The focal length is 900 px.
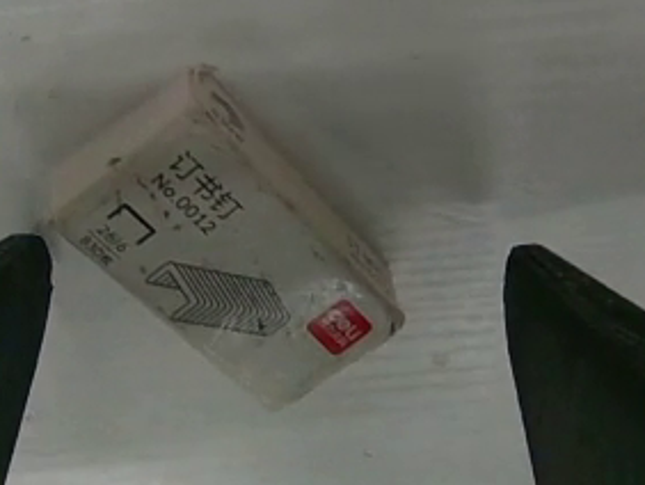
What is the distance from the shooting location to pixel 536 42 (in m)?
0.14

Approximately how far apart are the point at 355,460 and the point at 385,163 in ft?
0.23

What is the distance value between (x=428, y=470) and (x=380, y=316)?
5.7cm

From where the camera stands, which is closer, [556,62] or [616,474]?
[616,474]

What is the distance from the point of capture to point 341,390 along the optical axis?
0.18m

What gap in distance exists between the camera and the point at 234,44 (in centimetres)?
13.4

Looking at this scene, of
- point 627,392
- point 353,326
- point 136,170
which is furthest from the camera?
point 353,326

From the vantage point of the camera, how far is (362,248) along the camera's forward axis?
0.15 meters

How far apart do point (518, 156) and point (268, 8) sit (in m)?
0.05

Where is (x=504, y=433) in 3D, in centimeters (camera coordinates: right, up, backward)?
(3.7, -3.9, -18.9)

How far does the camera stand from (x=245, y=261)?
139 millimetres

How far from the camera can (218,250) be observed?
0.450 feet

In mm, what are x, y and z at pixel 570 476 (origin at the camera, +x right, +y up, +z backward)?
(31, -29, -117)

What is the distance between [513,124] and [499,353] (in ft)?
0.16

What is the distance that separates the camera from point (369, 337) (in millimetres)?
151

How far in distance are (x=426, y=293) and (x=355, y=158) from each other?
0.106 ft

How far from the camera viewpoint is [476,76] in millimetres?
143

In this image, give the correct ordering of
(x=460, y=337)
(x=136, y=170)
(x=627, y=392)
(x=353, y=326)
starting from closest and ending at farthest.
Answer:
1. (x=627, y=392)
2. (x=136, y=170)
3. (x=353, y=326)
4. (x=460, y=337)

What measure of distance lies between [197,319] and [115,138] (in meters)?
0.03

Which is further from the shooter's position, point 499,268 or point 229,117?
point 499,268

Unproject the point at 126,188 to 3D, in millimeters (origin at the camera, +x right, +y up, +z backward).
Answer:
(-28, 8, -129)

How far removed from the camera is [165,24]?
13.1cm

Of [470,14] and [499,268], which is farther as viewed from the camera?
[499,268]
